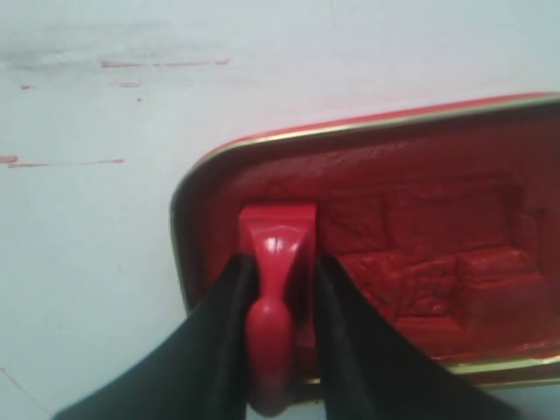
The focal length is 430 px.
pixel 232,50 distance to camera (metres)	0.12
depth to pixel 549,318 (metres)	0.13
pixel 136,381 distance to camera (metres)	0.07
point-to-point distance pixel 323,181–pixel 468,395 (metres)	0.07
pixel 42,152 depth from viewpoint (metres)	0.13
